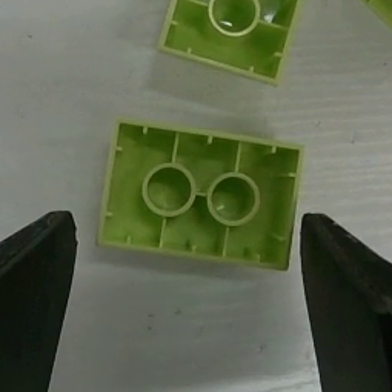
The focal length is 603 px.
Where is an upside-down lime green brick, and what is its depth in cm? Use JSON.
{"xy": [202, 192], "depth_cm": 15.0}
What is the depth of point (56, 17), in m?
0.168
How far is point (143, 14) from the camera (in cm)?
17.0
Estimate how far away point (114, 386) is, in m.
0.166
